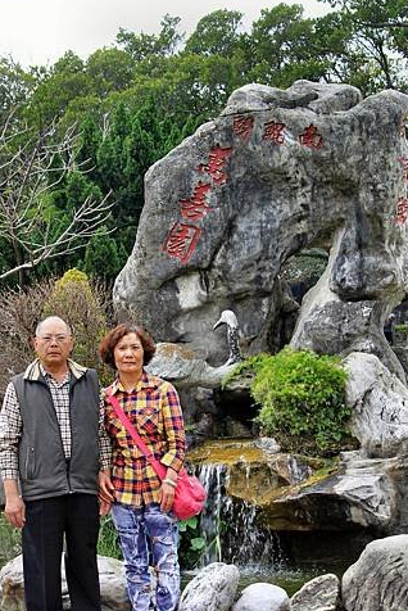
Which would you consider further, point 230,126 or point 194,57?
point 194,57

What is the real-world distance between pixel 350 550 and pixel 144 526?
340 cm

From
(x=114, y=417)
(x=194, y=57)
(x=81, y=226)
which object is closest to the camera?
(x=114, y=417)

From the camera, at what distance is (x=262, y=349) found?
11303mm

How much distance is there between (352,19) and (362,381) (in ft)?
71.1

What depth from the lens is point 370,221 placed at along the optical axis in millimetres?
11126

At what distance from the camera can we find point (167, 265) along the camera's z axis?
10730mm

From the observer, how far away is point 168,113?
29.6 meters

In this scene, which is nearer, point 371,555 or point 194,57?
point 371,555

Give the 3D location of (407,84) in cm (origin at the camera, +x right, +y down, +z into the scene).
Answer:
(544, -592, 2942)

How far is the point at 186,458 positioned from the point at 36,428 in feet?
13.6

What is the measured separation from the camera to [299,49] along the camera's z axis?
29.4 m

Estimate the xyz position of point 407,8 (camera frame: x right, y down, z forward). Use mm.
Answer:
(5292, -7728, 28654)

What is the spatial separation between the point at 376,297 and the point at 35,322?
492cm

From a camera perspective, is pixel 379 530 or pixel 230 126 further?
pixel 230 126

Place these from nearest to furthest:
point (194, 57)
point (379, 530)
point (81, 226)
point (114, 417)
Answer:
point (114, 417)
point (379, 530)
point (81, 226)
point (194, 57)

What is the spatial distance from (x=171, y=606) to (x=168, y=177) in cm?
610

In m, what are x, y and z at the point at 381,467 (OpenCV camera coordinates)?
(1.35, 1.23, 8.28)

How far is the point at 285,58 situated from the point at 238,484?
22.6 meters

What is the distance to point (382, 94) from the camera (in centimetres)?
1136

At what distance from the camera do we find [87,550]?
5.14 metres

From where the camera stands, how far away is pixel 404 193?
1143 cm

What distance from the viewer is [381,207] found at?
11074mm
